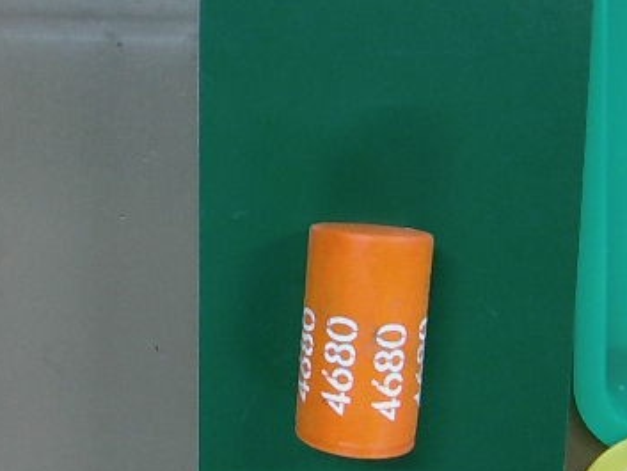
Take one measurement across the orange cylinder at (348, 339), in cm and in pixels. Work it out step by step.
Real size ≈ 4.5 cm
Edges: (302, 335), (422, 346)
Size in pixels = √((422 − 302)² + (346 − 335)²) = 121 px
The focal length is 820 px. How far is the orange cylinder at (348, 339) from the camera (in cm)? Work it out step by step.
Depth = focal length × real size / size in pixels = 820 × 4.5 / 121 = 30.5 cm
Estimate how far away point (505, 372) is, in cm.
32.5
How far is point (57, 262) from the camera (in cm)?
40.1
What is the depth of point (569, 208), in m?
0.32
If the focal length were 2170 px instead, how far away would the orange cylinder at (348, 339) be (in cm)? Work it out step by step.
Depth = focal length × real size / size in pixels = 2170 × 4.5 / 121 = 80.7 cm
